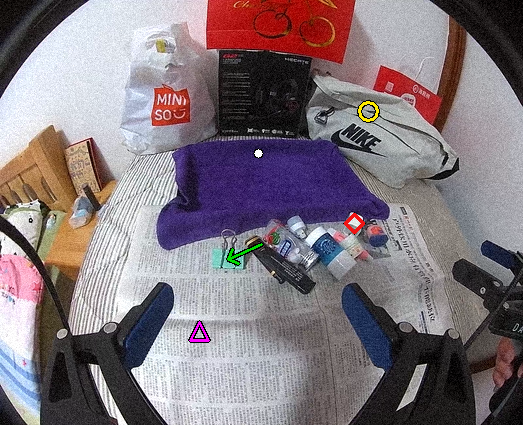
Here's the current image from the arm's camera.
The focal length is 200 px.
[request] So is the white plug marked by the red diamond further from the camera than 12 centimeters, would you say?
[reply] yes
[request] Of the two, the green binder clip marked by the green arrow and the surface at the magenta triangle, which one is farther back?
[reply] the green binder clip marked by the green arrow
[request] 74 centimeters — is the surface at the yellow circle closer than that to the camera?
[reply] yes
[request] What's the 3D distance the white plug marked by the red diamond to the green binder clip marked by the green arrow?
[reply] 20.2 centimeters
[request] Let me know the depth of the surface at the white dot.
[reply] 41.9 centimeters
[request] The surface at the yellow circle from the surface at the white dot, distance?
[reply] 29.7 centimeters
